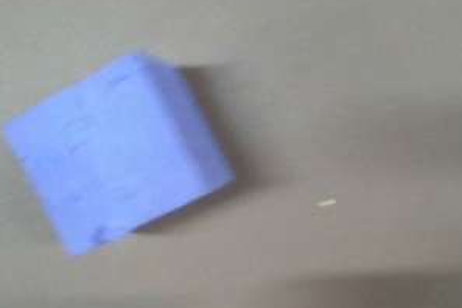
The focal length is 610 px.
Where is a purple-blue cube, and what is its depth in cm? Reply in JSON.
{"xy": [117, 151], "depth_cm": 22.9}
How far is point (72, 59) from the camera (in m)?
0.28
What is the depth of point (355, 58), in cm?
26.7
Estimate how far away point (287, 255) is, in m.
0.29
